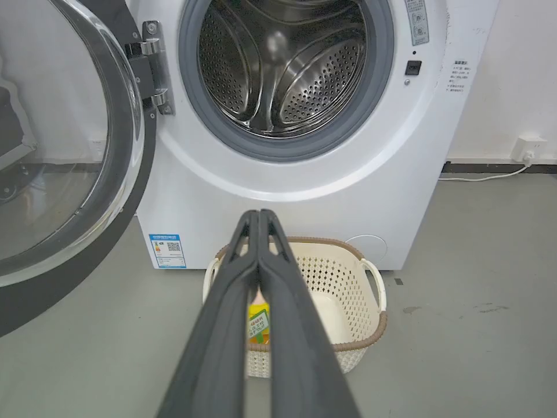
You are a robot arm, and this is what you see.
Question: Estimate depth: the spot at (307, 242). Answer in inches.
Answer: ~23.9 inches

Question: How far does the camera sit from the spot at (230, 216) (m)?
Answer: ~0.592 metres

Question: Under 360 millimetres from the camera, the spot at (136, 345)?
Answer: nope

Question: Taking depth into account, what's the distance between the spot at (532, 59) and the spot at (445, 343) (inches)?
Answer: ~38.8 inches

